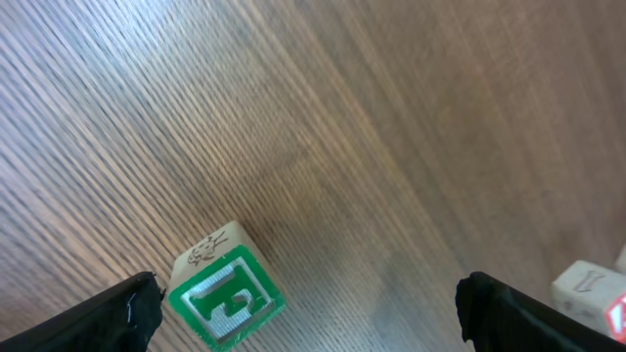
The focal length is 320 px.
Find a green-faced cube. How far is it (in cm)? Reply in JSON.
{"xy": [227, 298], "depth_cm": 10.2}
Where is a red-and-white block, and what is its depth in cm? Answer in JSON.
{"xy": [590, 286], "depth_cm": 18.4}
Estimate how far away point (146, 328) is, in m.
0.089
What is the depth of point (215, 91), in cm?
12.4
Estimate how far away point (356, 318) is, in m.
0.159
